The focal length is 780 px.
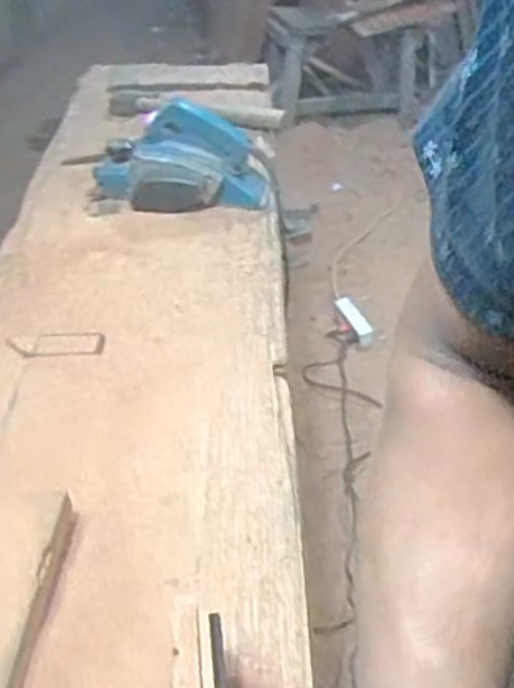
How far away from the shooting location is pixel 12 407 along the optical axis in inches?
35.08

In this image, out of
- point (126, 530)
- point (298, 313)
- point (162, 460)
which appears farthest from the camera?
point (298, 313)

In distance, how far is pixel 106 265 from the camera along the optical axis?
3.755 feet

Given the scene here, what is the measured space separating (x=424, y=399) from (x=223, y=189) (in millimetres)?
947

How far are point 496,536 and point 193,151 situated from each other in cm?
99.4

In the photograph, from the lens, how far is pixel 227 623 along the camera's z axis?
0.705m

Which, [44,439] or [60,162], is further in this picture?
[60,162]

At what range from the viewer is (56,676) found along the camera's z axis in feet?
2.105

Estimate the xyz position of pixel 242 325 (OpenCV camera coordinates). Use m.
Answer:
(-0.018, -0.025, 1.034)

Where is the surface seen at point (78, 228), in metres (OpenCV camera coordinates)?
(-0.265, -0.173, 1.193)

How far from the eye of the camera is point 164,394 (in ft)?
3.046

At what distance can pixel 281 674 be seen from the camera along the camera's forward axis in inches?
26.17

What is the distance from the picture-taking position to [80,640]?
669 millimetres

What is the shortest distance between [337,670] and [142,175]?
876 mm

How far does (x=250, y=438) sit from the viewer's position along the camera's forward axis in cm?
88.8

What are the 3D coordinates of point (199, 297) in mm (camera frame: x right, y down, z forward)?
(-77, -64, 1080)

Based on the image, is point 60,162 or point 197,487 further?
point 60,162

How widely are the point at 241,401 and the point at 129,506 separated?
0.636ft

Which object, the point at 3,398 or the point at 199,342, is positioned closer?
the point at 3,398

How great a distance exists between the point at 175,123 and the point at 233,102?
52.2 cm

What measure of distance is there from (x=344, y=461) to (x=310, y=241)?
42.73 inches

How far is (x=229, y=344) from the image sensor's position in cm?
100.4

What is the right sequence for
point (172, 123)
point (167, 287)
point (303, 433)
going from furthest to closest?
point (303, 433) → point (172, 123) → point (167, 287)
